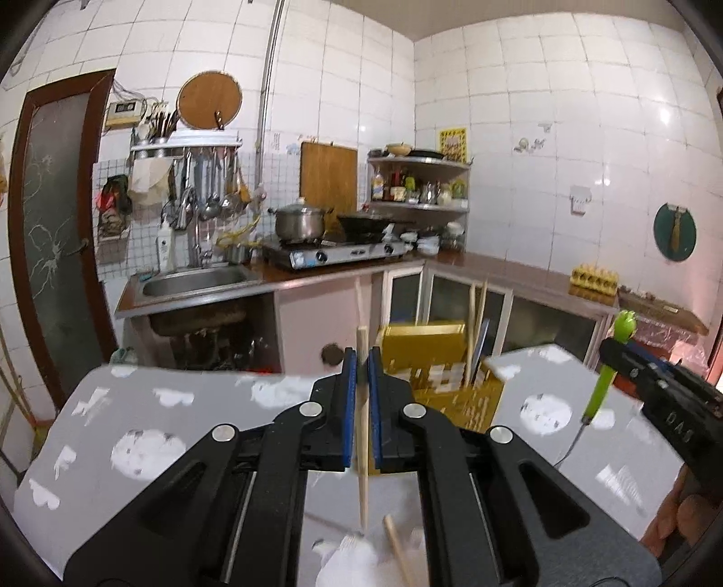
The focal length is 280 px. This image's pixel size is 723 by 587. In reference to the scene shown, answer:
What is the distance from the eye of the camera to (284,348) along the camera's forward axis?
114.9 centimetres

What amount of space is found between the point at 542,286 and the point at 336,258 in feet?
3.22

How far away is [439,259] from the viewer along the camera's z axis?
5.295 ft

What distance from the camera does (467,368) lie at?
0.33 m

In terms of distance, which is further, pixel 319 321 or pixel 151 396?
pixel 319 321

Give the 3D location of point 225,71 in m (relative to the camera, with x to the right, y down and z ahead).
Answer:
(-0.756, -1.203, 1.062)

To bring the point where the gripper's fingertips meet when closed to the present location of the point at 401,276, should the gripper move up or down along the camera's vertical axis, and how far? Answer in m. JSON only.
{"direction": "up", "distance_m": 0.096}

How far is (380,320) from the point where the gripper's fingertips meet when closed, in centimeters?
136.0

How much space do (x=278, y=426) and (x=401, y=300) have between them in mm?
1504

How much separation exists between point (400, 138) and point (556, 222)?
1354mm

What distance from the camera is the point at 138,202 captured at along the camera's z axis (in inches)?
36.26

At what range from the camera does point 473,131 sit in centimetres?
171.1

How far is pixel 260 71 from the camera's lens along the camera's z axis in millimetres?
1190

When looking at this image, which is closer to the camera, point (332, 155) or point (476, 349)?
point (476, 349)

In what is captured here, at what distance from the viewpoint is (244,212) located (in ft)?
4.54

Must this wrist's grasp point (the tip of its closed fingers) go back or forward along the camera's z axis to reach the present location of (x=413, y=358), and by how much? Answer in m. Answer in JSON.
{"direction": "forward", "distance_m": 0.191}

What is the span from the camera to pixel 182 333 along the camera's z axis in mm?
890

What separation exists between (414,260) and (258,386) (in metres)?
1.27

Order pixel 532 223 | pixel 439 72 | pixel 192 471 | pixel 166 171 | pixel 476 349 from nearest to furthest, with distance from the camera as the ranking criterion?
pixel 192 471, pixel 476 349, pixel 166 171, pixel 532 223, pixel 439 72

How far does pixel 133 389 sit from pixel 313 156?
1576 mm

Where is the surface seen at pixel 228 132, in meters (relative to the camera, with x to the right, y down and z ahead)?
(-0.699, -0.818, 1.190)

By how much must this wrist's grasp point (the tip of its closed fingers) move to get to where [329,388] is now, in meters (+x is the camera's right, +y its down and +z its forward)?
(-0.011, 0.000, -0.038)

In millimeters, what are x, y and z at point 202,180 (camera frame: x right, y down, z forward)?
(-797, -540, 1167)

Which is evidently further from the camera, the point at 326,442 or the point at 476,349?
the point at 476,349

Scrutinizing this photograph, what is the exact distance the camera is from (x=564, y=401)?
1.230 ft

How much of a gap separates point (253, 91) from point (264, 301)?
47.32 inches

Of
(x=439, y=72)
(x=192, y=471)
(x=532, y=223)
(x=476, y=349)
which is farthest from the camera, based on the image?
(x=439, y=72)
